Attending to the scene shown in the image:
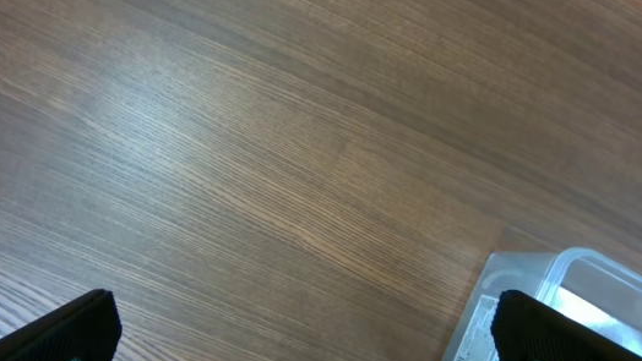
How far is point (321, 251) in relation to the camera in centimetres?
33.9

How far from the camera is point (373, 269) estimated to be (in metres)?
0.344

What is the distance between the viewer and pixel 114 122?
0.322 metres

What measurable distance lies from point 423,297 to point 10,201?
347mm

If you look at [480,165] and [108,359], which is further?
[480,165]

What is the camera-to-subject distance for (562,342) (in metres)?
0.073

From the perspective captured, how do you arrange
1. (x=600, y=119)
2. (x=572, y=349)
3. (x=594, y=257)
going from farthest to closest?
1. (x=600, y=119)
2. (x=594, y=257)
3. (x=572, y=349)

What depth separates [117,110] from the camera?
12.71 inches

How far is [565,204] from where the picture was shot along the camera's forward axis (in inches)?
14.84

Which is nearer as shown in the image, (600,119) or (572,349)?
(572,349)

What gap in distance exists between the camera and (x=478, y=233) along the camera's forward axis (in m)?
0.361

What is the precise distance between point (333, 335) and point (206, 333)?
104mm

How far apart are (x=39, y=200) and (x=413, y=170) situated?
1.019 feet

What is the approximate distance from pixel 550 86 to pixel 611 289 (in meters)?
0.198

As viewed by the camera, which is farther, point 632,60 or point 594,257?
point 632,60

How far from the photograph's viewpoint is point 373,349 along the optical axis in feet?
1.109

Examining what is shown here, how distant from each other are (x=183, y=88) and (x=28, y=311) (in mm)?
212

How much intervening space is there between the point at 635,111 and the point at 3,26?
58.4cm

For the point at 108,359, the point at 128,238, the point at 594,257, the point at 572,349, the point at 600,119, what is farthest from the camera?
the point at 600,119

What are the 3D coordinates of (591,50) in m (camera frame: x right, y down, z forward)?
(0.269, -0.130, 0.397)

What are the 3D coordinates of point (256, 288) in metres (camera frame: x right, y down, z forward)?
(-0.053, 0.088, 0.328)

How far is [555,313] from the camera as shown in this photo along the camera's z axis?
0.080 meters

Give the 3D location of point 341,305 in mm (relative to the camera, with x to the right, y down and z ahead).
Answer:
(17, 105, 337)
